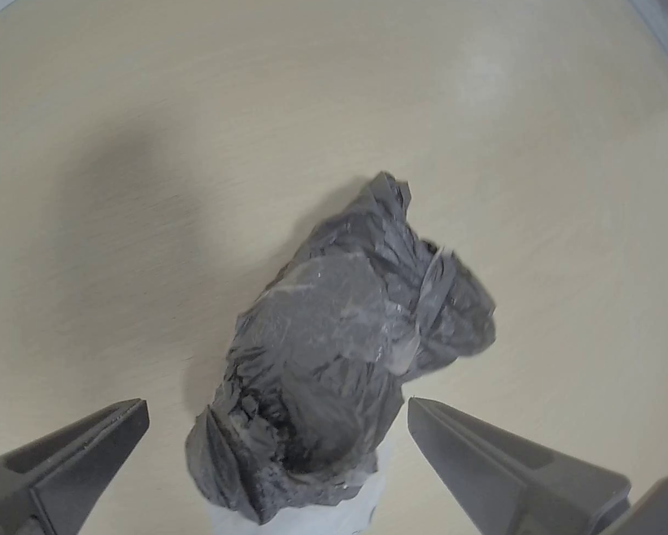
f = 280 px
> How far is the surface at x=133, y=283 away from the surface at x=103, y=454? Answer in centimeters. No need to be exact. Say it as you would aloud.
eleven centimetres
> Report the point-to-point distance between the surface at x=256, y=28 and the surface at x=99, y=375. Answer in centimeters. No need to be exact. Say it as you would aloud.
twenty-seven centimetres
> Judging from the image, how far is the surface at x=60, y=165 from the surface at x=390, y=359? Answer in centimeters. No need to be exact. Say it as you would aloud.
twenty-three centimetres
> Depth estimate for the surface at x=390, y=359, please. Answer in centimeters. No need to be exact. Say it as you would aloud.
ten centimetres
